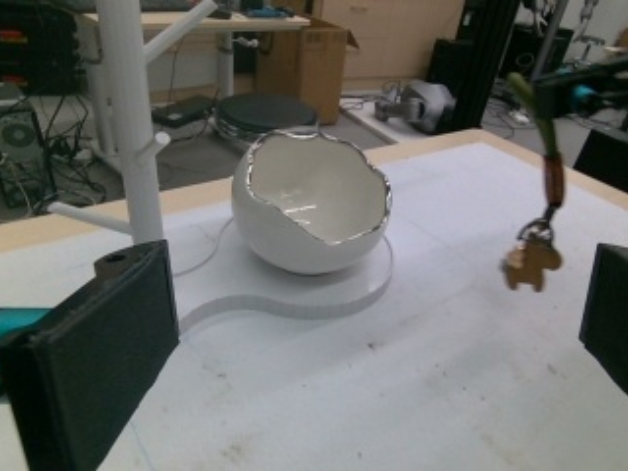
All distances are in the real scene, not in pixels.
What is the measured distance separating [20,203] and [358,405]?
1610 mm

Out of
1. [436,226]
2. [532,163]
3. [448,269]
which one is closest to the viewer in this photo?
[448,269]

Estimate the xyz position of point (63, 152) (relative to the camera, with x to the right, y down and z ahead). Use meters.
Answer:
(-1.038, -0.347, 1.817)

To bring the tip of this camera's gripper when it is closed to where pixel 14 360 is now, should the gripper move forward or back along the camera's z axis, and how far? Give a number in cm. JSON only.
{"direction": "back", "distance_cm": 6.0}

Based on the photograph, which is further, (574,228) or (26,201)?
(26,201)

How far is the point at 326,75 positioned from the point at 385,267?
7.081 ft

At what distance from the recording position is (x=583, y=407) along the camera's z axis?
304mm

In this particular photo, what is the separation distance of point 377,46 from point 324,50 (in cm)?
95.6

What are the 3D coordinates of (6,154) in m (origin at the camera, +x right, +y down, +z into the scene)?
(-0.994, -0.265, 1.425)

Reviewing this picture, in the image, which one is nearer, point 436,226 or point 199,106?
point 436,226

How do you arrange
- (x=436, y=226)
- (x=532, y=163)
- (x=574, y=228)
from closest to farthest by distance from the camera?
(x=436, y=226) < (x=574, y=228) < (x=532, y=163)

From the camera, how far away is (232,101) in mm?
1347

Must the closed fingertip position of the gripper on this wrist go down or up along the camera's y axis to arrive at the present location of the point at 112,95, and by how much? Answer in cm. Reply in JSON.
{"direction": "up", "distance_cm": 8.4}

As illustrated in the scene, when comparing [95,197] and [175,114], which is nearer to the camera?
[95,197]

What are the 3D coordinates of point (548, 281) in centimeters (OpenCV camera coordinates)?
(24.3, 4.8, 42.7)

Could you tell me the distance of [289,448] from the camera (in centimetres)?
26.1

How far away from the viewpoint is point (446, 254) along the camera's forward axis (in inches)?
17.60

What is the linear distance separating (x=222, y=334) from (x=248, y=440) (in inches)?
3.47

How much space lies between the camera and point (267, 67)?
2.469 m

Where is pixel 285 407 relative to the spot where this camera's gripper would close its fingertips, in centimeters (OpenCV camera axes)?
(-3.4, 10.6, 17.1)

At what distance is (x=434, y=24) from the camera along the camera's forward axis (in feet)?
10.482

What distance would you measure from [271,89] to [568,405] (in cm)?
245.8

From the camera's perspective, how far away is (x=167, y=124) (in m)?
2.193

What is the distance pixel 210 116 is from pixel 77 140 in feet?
2.235

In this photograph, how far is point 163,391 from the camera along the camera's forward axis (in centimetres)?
28.6

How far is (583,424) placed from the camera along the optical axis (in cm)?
29.1

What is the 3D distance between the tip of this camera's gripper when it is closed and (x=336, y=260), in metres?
0.226
